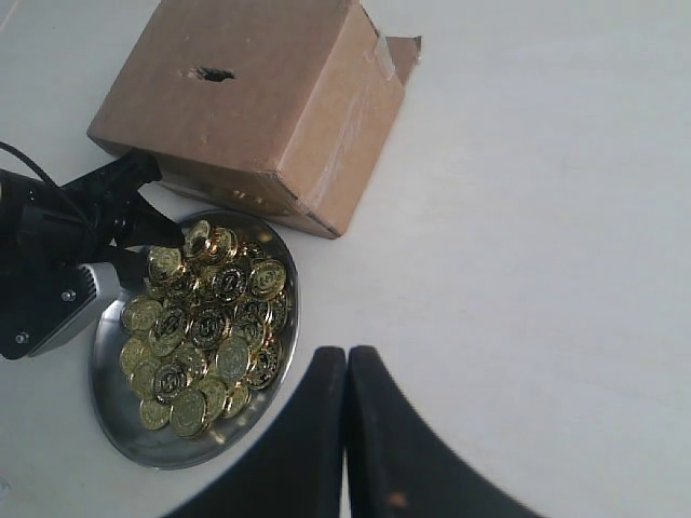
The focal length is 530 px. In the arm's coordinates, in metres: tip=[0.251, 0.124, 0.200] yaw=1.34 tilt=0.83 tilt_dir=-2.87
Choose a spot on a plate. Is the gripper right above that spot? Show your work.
Plate: pixel (162, 450)
Going straight down, the gripper lands at: (519, 415)
Offset right in the image: about -0.259 m
Offset up in the image: about -0.024 m
Image right, in the arm's axes = (cos(yaw), sin(yaw)) = (cos(1.34), sin(1.34)) = (0.229, 0.973)
Image up, in the arm's axes = (-sin(yaw), cos(yaw)) = (-0.973, 0.229)
Move = offset right * image right + offset up * image up = -0.259 * (0.229, 0.973) + (-0.024) * (-0.973, 0.229) = (-0.036, -0.258) m
New position = tip + move = (0.251, 0.124) + (-0.036, -0.258) = (0.215, -0.134) m
Distance to move = sqrt((-0.036)^2 + (-0.258)^2) = 0.260 m
Lined up (within 0.02 m)? 0.260 >= 0.02, so no
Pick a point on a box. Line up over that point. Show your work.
Box: pixel (262, 103)
Going straight down, the gripper lands at: (519, 415)
Offset right in the image: about -0.128 m
Offset up in the image: about 0.194 m
Image right, in the arm's axes = (cos(yaw), sin(yaw)) = (cos(1.34), sin(1.34)) = (0.229, 0.973)
Image up, in the arm's axes = (-sin(yaw), cos(yaw)) = (-0.973, 0.229)
Move = offset right * image right + offset up * image up = -0.128 * (0.229, 0.973) + 0.194 * (-0.973, 0.229) = (-0.218, -0.080) m
New position = tip + move = (0.251, 0.124) + (-0.218, -0.080) = (0.033, 0.044) m
Distance to move = sqrt((-0.218)^2 + (-0.080)^2) = 0.232 m
Lined up before the move (within 0.02 m)? 0.232 >= 0.02, so no
